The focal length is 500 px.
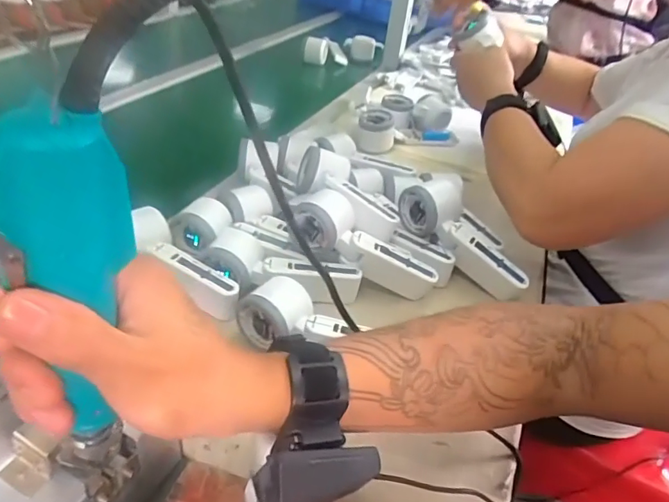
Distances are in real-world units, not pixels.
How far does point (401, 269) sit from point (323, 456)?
10.96 inches

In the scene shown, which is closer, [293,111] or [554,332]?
[554,332]

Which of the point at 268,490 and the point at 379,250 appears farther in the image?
the point at 379,250

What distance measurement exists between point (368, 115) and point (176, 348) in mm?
666

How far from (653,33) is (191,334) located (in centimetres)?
155.6

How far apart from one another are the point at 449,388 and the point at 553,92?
0.714 m

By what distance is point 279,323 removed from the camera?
0.446 meters

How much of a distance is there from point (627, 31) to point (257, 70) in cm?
97.5

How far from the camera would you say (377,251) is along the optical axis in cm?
52.3

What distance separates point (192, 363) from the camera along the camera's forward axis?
233 millimetres

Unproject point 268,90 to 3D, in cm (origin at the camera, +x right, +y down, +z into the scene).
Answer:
(-16.1, -38.8, 121.4)

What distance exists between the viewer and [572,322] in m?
0.341

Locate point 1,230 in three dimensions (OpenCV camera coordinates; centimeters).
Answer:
(-11.5, -0.7, 17.1)

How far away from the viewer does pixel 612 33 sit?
137.0cm

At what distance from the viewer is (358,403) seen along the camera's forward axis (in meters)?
0.293

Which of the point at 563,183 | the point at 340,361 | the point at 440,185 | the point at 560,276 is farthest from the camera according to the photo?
the point at 560,276

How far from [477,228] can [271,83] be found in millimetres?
762

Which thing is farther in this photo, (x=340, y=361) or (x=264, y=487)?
(x=340, y=361)

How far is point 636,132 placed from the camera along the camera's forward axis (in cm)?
47.9

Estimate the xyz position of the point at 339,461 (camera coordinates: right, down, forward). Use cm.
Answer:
(0.3, 11.6, 28.0)

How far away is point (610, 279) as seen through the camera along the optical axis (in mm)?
612

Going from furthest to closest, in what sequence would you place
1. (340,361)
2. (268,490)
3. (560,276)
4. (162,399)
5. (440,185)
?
(560,276)
(440,185)
(340,361)
(268,490)
(162,399)

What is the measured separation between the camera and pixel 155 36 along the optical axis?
158.0cm
